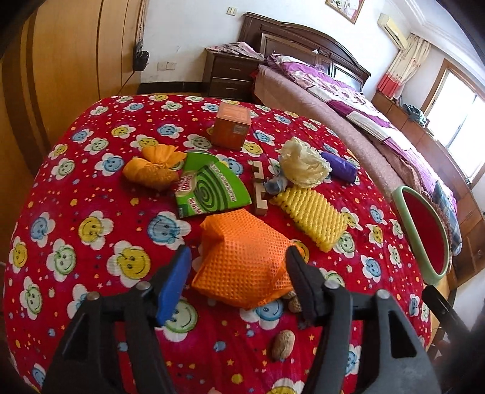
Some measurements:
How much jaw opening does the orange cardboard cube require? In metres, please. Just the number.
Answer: 0.044
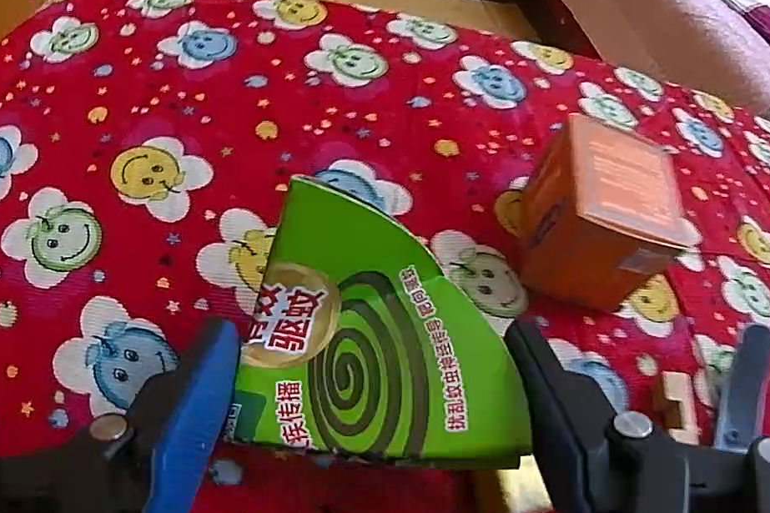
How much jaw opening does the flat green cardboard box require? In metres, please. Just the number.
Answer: 0.054
